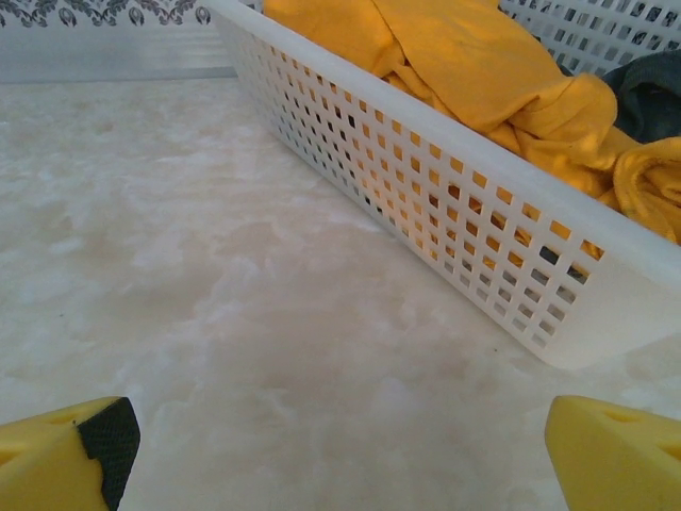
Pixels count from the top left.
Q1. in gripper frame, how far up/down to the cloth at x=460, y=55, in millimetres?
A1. The up/down offset of the cloth at x=460, y=55 from the tool axis, in the gripper's own frame, is 74 mm up.

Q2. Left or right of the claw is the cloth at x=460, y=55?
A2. In this image, the cloth at x=460, y=55 sits on the gripper's right.

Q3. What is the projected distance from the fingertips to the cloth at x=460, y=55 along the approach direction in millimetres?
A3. Counting only the direction the gripper points, the cloth at x=460, y=55 is ahead of the jaw tips by 167 mm.

